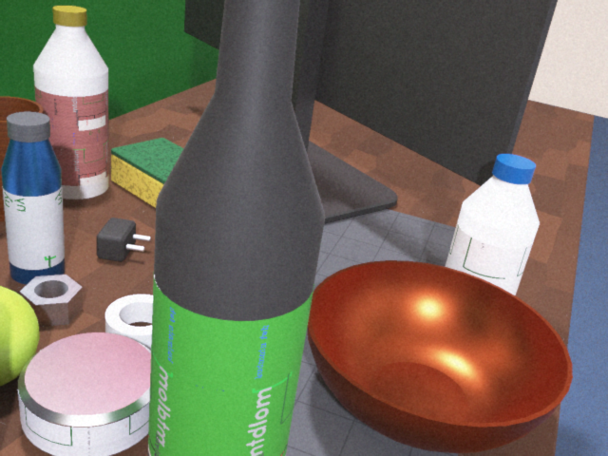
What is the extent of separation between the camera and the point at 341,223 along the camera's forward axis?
71.1 centimetres

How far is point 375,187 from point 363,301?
285 millimetres

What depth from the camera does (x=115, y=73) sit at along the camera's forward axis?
3.844 feet

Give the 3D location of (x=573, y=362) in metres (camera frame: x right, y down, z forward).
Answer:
(0.814, 0.406, 2.009)

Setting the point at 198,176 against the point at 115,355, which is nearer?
the point at 198,176

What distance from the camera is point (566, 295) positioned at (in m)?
0.641

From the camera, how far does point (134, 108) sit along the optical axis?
125.6 centimetres

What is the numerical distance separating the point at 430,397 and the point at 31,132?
349 millimetres

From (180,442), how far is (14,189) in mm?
274

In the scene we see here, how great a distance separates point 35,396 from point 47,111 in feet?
1.120

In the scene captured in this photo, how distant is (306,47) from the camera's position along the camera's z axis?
2.253ft

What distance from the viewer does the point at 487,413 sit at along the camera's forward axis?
467 mm

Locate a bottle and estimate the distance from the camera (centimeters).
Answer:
(32, 199), 50.6 centimeters

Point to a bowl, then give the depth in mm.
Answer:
(436, 355), 518 mm

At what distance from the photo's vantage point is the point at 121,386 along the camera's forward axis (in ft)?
1.321

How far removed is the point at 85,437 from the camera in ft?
1.248

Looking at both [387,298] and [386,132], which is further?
[386,132]

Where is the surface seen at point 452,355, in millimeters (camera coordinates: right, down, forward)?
(115, 99, 516)

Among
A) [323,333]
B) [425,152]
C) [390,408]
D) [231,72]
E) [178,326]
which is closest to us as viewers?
[231,72]
